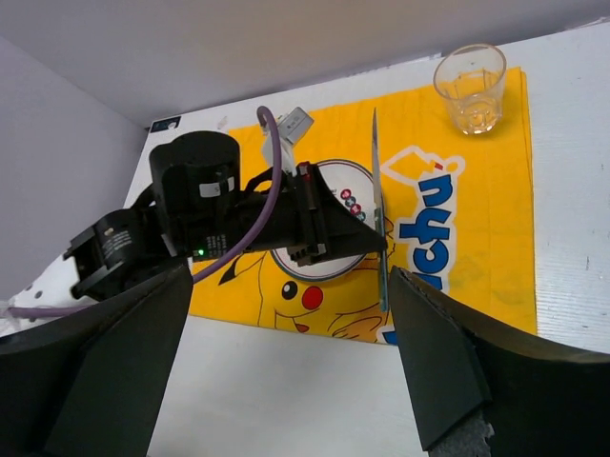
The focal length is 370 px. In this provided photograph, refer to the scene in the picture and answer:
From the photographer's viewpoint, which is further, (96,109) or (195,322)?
(96,109)

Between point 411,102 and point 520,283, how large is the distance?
319 mm

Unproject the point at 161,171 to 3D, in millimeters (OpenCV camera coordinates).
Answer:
(-109, -47, 281)

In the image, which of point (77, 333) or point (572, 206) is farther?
point (572, 206)

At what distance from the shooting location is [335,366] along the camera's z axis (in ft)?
1.65

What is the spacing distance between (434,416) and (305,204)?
0.28m

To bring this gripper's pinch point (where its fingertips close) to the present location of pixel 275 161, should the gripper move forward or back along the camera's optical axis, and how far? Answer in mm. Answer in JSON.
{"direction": "forward", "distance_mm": 200}

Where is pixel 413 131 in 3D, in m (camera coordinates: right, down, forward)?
(0.163, -0.155, 0.564)

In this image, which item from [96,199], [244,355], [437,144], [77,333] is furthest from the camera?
[96,199]

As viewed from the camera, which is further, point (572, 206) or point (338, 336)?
point (338, 336)

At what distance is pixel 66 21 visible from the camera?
686 mm

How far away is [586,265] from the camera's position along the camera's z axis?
0.40 metres

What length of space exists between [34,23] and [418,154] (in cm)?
75.6

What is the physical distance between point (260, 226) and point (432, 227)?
266 millimetres

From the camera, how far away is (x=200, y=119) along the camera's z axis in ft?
2.84

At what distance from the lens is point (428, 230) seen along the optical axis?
1.639 feet

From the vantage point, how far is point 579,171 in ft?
1.43

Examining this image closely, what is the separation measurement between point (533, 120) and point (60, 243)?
0.94 metres

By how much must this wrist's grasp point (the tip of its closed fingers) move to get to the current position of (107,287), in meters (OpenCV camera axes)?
(-0.153, 0.026, 0.149)

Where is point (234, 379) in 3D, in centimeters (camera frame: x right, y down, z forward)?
(-10.9, 22.6, 57.7)

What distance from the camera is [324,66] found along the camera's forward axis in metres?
0.68

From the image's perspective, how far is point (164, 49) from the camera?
0.71m

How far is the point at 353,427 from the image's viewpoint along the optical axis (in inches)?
18.29

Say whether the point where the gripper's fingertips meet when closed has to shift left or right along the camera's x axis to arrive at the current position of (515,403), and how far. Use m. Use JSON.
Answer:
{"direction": "right", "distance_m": 0.042}

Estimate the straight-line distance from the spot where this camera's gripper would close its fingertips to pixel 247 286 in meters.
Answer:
0.49

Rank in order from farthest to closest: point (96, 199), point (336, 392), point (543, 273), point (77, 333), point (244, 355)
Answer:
point (96, 199), point (244, 355), point (336, 392), point (543, 273), point (77, 333)

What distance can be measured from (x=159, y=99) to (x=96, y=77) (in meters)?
0.14
